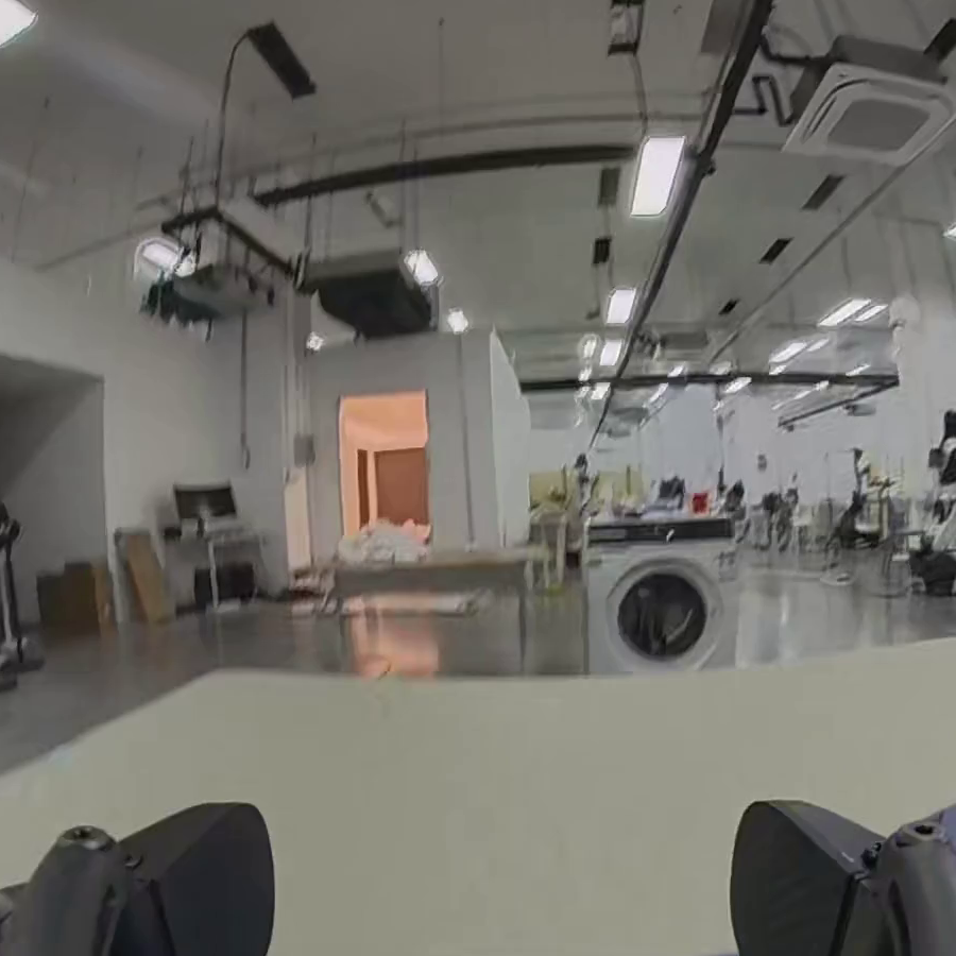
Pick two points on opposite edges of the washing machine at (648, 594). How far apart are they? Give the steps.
True size ≈ 60.8 cm
Edges: (585, 595), (737, 593)
Size in the image = √((737 − 585)² + (595 − 593)²) = 152 px
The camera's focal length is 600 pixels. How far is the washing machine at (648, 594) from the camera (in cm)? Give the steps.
Depth = focal length × true size ÷ size in the image = 600 × 60.8 ÷ 152 = 240.0 cm
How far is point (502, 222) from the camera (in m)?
8.389
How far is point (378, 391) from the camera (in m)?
7.412
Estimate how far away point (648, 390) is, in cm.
856.9
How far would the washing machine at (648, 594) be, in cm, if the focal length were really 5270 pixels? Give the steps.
Depth = focal length × true size ÷ size in the image = 5270 × 60.8 ÷ 152 = 2108.0 cm
